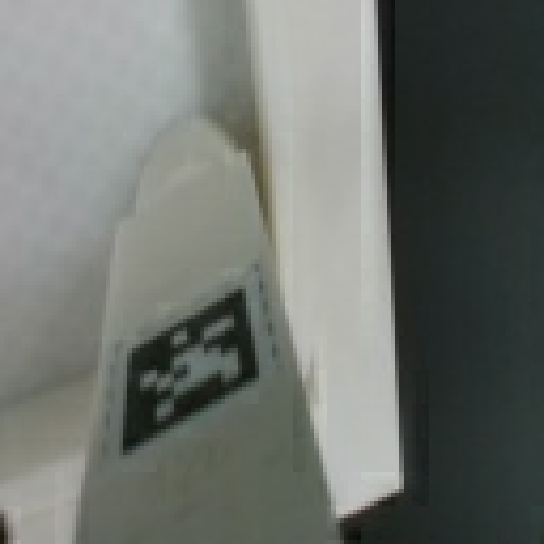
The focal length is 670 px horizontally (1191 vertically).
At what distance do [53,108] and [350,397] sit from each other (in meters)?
0.088

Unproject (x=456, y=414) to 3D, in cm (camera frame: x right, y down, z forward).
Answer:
(5.7, 2.5, 21.4)

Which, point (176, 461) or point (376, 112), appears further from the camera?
point (376, 112)

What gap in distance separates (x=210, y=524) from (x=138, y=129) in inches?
4.26

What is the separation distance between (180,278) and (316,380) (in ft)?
0.198

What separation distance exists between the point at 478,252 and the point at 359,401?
53mm

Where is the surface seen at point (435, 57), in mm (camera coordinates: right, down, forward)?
(45, -34, 189)

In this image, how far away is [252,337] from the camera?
10.2cm

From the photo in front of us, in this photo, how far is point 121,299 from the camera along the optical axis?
0.123m

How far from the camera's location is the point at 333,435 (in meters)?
0.176

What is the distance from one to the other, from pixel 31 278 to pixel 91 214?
0.019m

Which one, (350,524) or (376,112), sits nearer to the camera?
(376,112)

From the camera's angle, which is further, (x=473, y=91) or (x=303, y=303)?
(x=473, y=91)

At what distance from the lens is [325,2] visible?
15.3 centimetres

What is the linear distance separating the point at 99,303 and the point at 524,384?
0.430 feet

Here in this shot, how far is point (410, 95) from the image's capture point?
190 mm

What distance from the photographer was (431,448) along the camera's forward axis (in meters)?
0.215

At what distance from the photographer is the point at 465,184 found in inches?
7.82

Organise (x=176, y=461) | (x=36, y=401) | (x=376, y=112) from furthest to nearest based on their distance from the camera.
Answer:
1. (x=36, y=401)
2. (x=376, y=112)
3. (x=176, y=461)

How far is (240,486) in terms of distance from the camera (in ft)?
0.274

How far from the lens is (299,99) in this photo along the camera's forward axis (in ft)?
0.513

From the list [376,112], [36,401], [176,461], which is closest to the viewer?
[176,461]

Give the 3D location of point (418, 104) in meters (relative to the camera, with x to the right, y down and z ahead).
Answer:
(0.041, -0.027, 0.191)
